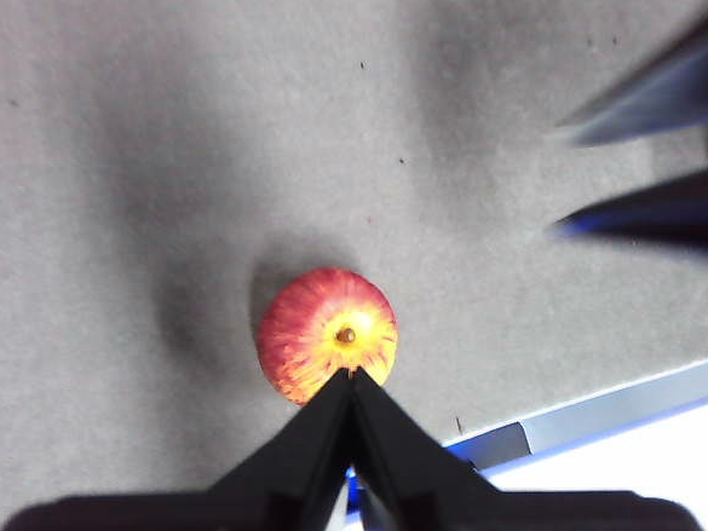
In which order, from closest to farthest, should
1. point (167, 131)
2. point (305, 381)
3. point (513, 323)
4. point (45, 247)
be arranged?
point (305, 381) → point (45, 247) → point (167, 131) → point (513, 323)

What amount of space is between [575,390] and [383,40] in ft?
0.913

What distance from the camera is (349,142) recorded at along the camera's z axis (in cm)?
37.2

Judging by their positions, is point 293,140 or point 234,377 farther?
point 293,140

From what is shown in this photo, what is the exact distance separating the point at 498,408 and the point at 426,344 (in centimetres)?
6.3

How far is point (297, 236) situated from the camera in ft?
1.147

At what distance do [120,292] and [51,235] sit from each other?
50 millimetres

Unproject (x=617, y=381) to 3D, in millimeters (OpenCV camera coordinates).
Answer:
(183, 81, 384)

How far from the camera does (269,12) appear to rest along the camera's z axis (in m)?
0.377

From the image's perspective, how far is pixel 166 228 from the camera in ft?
1.085

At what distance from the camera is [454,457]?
8.8 centimetres

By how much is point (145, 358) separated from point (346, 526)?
0.497ft

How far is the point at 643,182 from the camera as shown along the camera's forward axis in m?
0.426

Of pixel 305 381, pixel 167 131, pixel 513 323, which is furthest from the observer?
pixel 513 323

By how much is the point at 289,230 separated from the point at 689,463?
320 mm

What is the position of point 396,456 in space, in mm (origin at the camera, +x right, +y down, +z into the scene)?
(7, 31, 87)

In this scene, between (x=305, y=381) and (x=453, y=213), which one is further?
(x=453, y=213)

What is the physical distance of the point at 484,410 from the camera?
356 millimetres

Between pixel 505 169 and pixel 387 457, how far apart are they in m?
0.342

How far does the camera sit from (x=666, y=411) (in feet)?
1.284

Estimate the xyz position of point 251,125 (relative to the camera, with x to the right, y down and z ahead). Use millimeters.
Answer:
(-67, -91, 357)

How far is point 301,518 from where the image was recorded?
7.1 cm

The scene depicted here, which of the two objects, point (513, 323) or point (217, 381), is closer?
point (217, 381)
